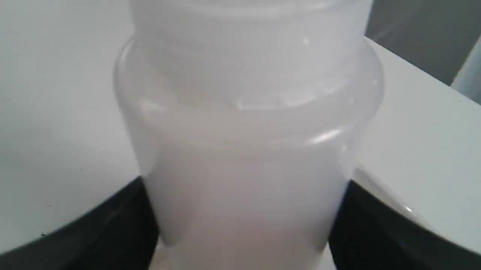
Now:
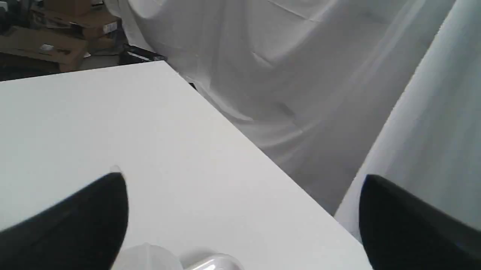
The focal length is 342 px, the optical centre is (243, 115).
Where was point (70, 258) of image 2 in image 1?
on the gripper
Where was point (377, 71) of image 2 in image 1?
out of view
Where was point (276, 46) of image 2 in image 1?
out of view
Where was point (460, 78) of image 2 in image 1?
out of view
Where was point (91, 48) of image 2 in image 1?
out of view
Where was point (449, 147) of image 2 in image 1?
out of view
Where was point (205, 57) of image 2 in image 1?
out of view
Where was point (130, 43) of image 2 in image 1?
out of view
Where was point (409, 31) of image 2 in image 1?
out of view
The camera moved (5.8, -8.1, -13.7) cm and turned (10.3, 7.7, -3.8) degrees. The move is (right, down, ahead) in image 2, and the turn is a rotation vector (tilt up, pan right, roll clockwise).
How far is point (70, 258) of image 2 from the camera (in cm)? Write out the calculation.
Same point in image 1: it moves with the camera, so can't triangulate
Depth by eye ≈ 8.4 cm
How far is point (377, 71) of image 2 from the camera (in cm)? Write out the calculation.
Same point in image 1: out of view, so can't triangulate
Depth by eye ≈ 112.4 cm
